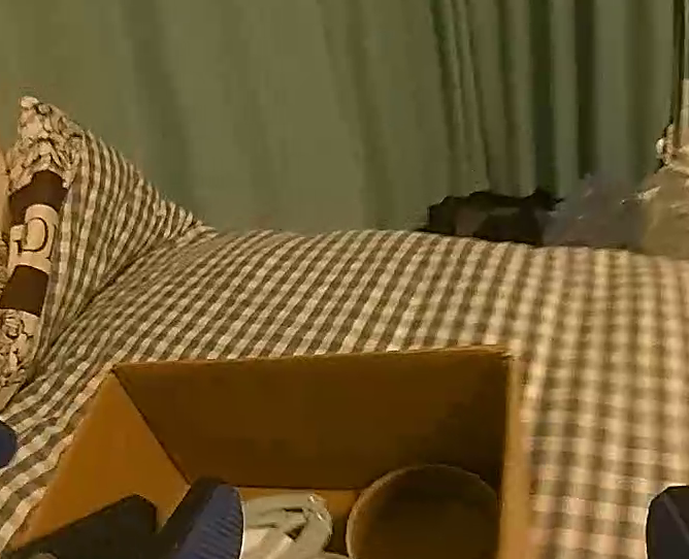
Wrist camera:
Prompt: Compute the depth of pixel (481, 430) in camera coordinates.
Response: About 0.31 m

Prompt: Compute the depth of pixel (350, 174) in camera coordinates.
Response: About 1.60 m

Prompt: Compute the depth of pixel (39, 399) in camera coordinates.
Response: About 0.50 m

